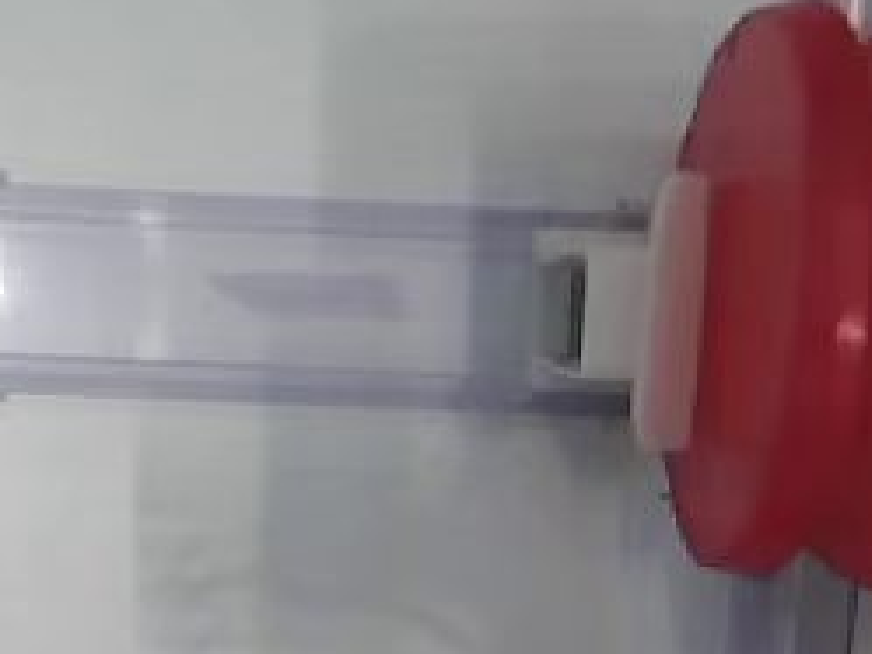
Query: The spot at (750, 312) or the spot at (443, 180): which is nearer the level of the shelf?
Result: the spot at (443, 180)
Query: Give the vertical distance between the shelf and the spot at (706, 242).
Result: approx. 4.8 centimeters
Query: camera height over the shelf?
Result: approx. 29.5 centimeters
